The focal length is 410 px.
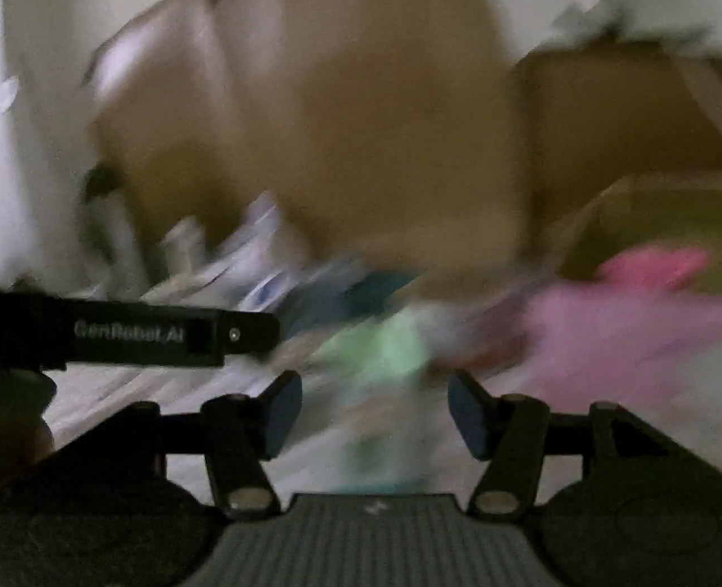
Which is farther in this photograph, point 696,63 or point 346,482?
point 696,63

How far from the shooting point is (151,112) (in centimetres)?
63.3

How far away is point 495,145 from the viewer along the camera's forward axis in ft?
1.618

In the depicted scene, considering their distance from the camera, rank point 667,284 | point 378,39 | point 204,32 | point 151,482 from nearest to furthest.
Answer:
point 151,482, point 667,284, point 378,39, point 204,32

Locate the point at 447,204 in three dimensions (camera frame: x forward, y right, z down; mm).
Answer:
(544, 116, -120)

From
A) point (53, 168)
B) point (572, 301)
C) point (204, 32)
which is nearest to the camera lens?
point (572, 301)

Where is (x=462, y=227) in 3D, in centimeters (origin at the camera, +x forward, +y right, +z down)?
(54.9, 13.8, -8.9)

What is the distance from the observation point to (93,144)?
2.299ft

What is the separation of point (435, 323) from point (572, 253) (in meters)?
0.109

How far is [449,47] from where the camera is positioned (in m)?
0.461

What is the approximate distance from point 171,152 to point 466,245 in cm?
52.3

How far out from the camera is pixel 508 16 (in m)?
0.426

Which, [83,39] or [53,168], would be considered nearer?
[83,39]

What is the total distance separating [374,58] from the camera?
0.496m

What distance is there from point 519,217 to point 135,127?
0.682 metres

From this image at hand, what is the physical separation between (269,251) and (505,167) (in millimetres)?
332

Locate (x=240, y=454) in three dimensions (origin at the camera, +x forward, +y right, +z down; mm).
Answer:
(70, -22, 30)

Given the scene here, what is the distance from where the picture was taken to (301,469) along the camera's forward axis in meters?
0.226

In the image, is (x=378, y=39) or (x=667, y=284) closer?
(x=667, y=284)

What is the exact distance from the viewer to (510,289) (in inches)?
10.41

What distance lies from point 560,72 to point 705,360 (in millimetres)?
415

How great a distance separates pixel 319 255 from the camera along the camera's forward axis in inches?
24.94

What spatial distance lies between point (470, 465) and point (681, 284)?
18.9cm
